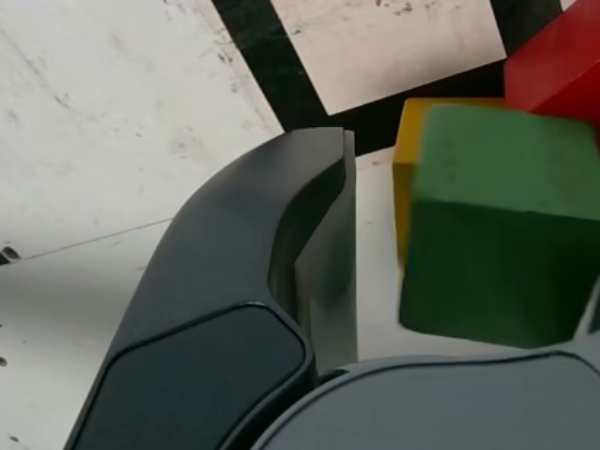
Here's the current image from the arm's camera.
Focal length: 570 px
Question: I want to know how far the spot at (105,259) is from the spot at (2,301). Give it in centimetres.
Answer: about 8.6 cm

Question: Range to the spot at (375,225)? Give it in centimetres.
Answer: about 22.3 cm

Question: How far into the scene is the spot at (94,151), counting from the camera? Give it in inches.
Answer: about 9.1 in

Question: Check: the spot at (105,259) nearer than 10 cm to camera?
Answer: no

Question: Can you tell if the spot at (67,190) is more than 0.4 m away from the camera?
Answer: no

